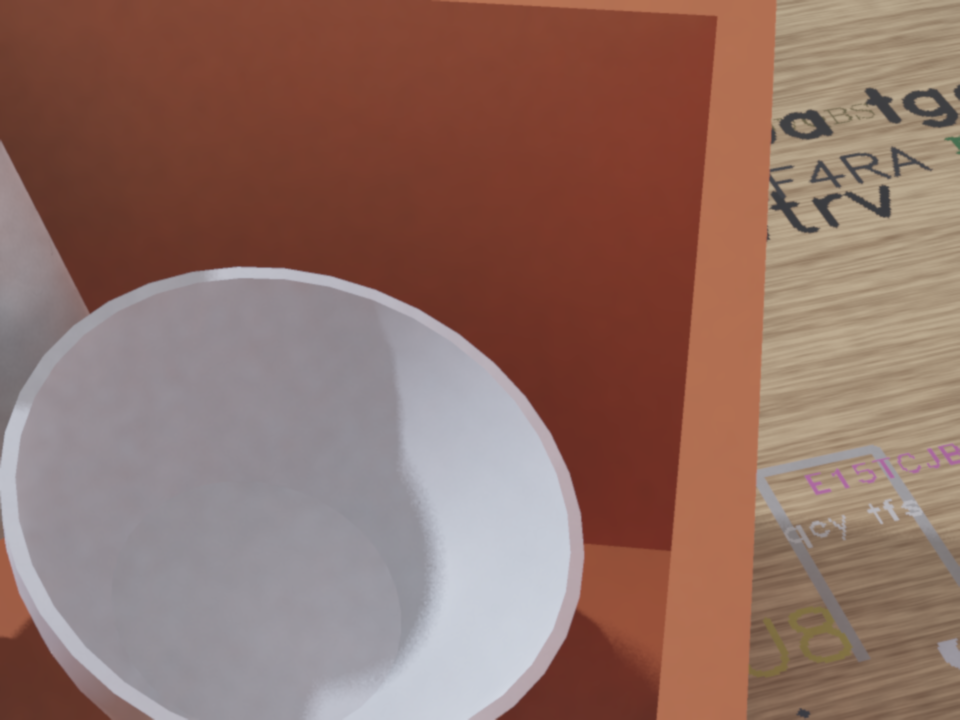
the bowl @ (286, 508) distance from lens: 44.4 cm
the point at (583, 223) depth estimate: 47.4 cm
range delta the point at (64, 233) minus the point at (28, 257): 7.2 cm
